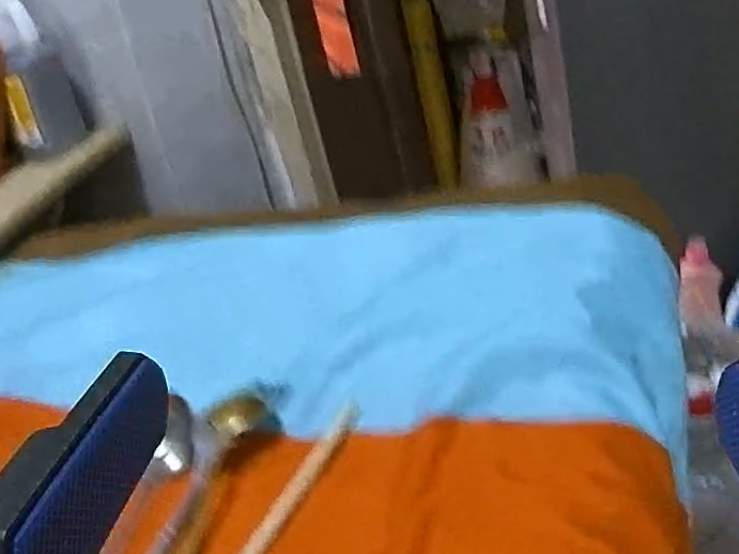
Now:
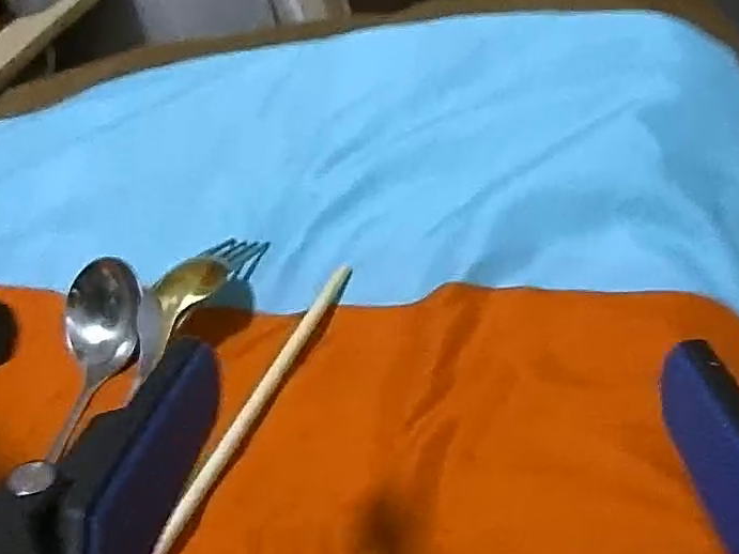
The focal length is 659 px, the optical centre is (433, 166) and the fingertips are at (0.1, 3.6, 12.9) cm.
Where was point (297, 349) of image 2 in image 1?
[322, 462]
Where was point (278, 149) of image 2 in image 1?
[295, 312]
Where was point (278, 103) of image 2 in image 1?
[292, 276]
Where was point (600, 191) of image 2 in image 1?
[545, 349]
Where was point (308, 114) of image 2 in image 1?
[317, 287]
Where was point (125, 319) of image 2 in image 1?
[177, 437]
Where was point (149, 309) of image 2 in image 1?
[203, 433]
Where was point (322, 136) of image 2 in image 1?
[330, 304]
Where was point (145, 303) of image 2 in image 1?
[200, 427]
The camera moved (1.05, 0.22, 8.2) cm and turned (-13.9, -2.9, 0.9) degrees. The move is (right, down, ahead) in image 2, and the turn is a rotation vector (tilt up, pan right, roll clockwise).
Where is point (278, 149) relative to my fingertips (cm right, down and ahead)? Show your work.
Match in image 1: (295, 312)
Lens distortion: small
Without the rotation = (295, 312) rotated by (13.9, 2.9, -0.9) degrees = (333, 151)
Disparity in x = 333 - 278 = 55 px
Pixels from centre = 333 - 433 = -100 px
Depth = (focal length * move right - pixels from centre * move ahead) / disparity = (659 * 1.05 - (-100) * 8.2) / 55 = (691.95 - (-820)) / 55 = 1511.95 / 55 = 27.5 cm
Right of the camera = (x - centre x) * depth / focal length = (278 - 433) * 27.5 / 659 = -6.5 cm
Down from the camera = (y - centre y) * depth / focal length = (149 - 166) * 27.5 / 659 = -0.7 cm
From the fingertips = (right, down, depth) - fingertips = (-6.5, -0.7, 27.5) - (0.1, 3.6, 12.9) = (-6.6, -4.3, 14.6) cm
Between the fingers? no
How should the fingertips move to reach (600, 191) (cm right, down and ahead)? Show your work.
Match in image 1: (545, 349)
Lens distortion: small
Without the rotation = (545, 349) rotated by (13.9, 2.9, -0.9) degrees = (577, 184)
Disparity in x = 577 - 600 = -23 px
Pixels from centre = 577 - 433 = 144 px
Depth = (focal length * move right - pixels from centre * move ahead) / disparity = (659 * 1.05 - 144 * 8.2) / (-23) = (691.95 - 1180.8) / (-23) = -488.85 / (-23) = 21.3 cm
Right of the camera = (x - centre x) * depth / focal length = (600 - 433) * 21.3 / 659 = 5.4 cm
Down from the camera = (y - centre y) * depth / focal length = (191 - 166) * 21.3 / 659 = 0.8 cm
From the fingertips = (right, down, depth) - fingertips = (5.4, 0.8, 21.3) - (0.1, 3.6, 12.9) = (5.3, -2.8, 8.4) cm
Between the fingers? no
